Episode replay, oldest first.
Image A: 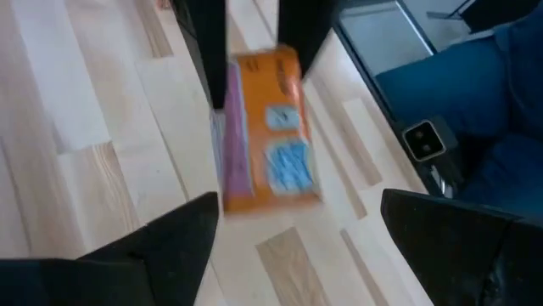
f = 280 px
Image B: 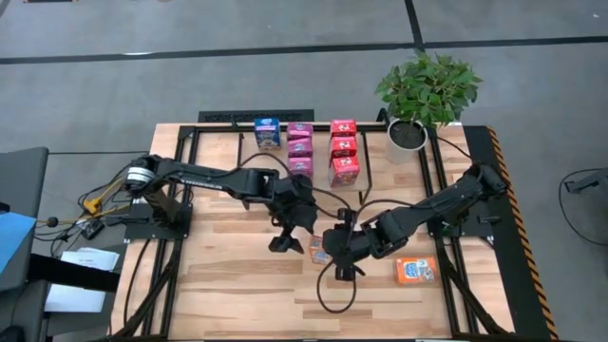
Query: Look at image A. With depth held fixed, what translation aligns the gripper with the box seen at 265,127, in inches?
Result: left 0.5 inches and up 1.1 inches
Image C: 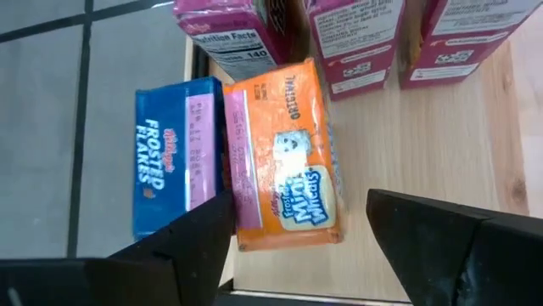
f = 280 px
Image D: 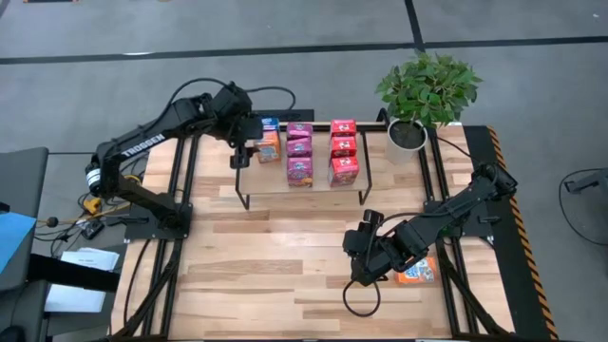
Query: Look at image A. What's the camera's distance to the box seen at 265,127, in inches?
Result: about 4.3 inches
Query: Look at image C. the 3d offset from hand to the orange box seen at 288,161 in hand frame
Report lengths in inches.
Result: left 0.2 inches, up 0.8 inches and back 0.2 inches
